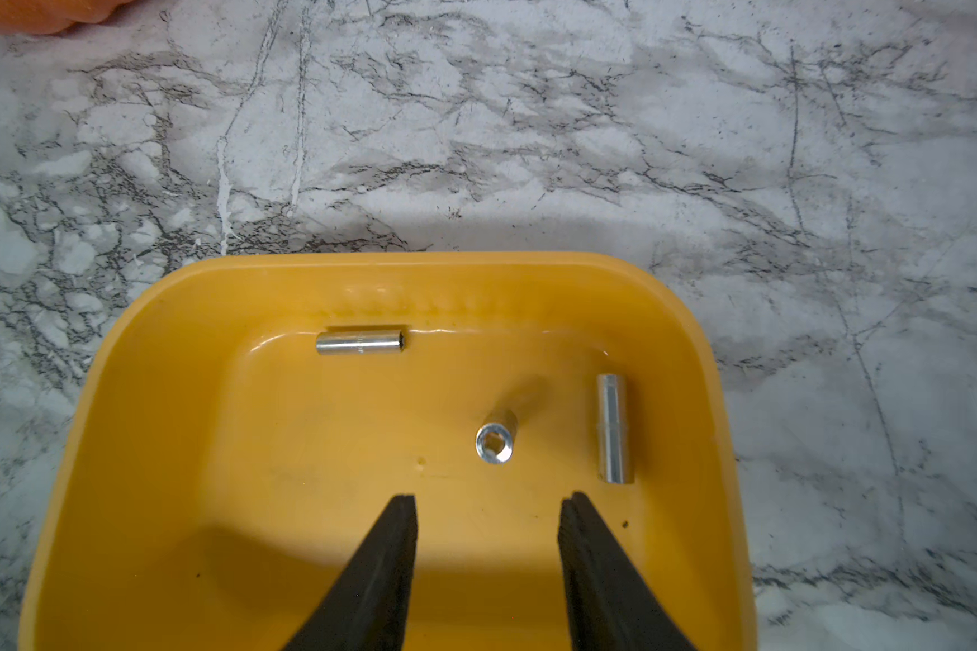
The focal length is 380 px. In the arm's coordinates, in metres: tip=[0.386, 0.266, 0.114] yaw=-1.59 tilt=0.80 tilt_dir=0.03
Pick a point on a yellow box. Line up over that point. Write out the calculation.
Yellow box: at (139, 352)
Where the gripper would land: (500, 486)
Error right in the picture ≈ -0.152 m
Error up in the picture ≈ 0.050 m
Picture right, in the arm's axes = (cos(yaw), sin(yaw)) = (cos(-1.59), sin(-1.59)) = (-0.019, -1.000)
Picture up, in the arm's axes = (-sin(yaw), cos(yaw)) = (1.000, -0.019)
Move = error right * picture right + error up * picture up = -0.152 * (-0.019, -1.000) + 0.050 * (1.000, -0.019) = (0.053, 0.151) m
New position = tip + move = (0.386, 0.266) + (0.053, 0.151) = (0.439, 0.417) m
Length of the move = sqrt(0.053^2 + 0.151^2) = 0.160 m
Already lined up (within 0.02 m)? 0.160 >= 0.02, so no
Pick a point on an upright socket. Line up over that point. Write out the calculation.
Upright socket: at (499, 437)
Where the gripper would land: (500, 486)
Error right in the picture ≈ 0.000 m
Error up in the picture ≈ 0.022 m
Picture right, in the arm's axes = (cos(yaw), sin(yaw)) = (cos(-1.59), sin(-1.59)) = (-0.019, -1.000)
Picture up, in the arm's axes = (-sin(yaw), cos(yaw)) = (1.000, -0.019)
Move = error right * picture right + error up * picture up = 0.000 * (-0.019, -1.000) + 0.022 * (1.000, -0.019) = (0.022, 0.000) m
New position = tip + move = (0.386, 0.266) + (0.022, 0.000) = (0.408, 0.266) m
Length of the move = sqrt(0.022^2 + 0.000^2) = 0.022 m
Already lined up (within 0.02 m)? 0.022 >= 0.02, so no
